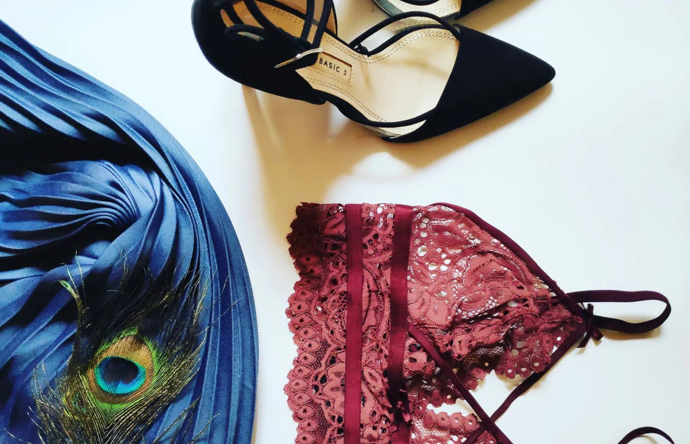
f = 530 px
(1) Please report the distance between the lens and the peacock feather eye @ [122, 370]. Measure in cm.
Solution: 30.4 centimetres
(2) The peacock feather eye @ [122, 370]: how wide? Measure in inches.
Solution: 1.7 inches
